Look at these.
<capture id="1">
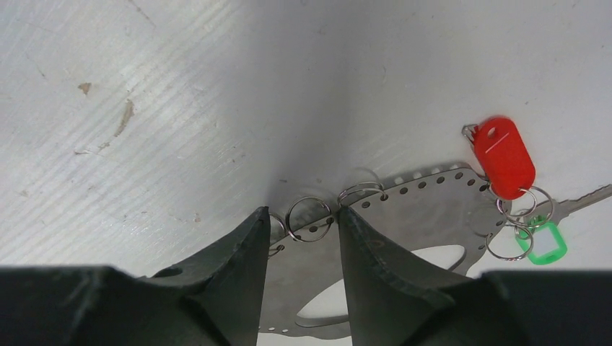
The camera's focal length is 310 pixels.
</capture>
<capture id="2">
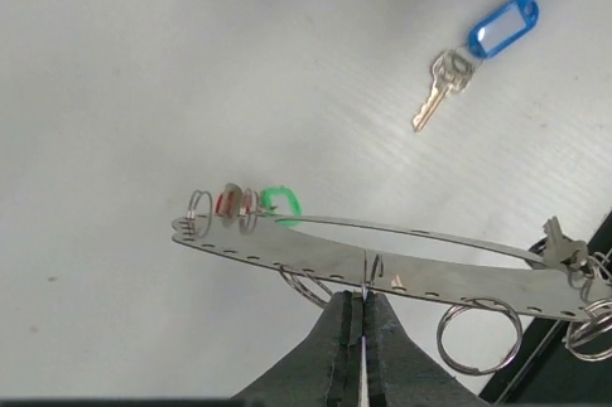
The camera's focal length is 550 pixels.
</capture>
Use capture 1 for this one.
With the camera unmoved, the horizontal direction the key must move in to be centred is left.
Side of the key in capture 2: right.
